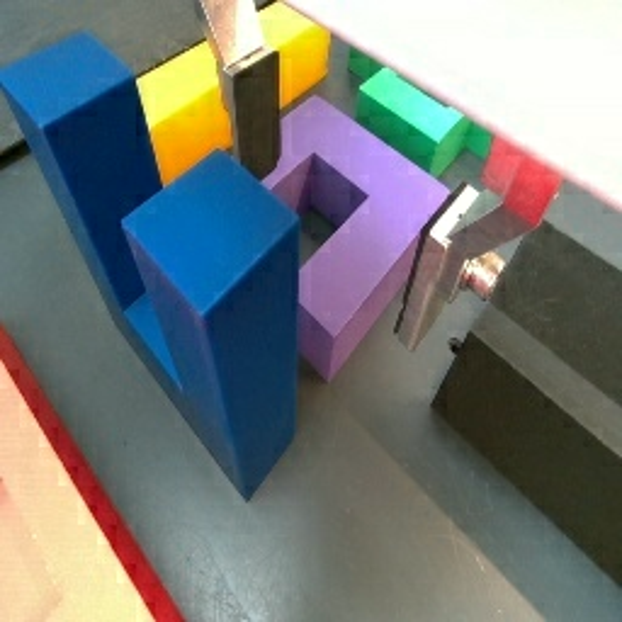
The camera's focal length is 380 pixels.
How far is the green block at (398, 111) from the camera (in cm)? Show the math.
Actual size ≈ 7.4 cm
Endpoints: (361, 87), (458, 152)
Size in the image = √((458 - 361)² + (152 - 87)²) = 117 px
Depth = focal length · actual size / size in the image = 380 · 7.4 / 117 = 24.0 cm
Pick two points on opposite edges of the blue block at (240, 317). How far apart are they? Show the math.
Actual size ≈ 9.4 cm
Endpoints: (194, 172), (283, 447)
Size in the image = √((283 - 194)² + (447 - 172)²) = 289 px
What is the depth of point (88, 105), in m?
0.111
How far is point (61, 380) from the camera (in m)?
0.179
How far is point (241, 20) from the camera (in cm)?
12.5
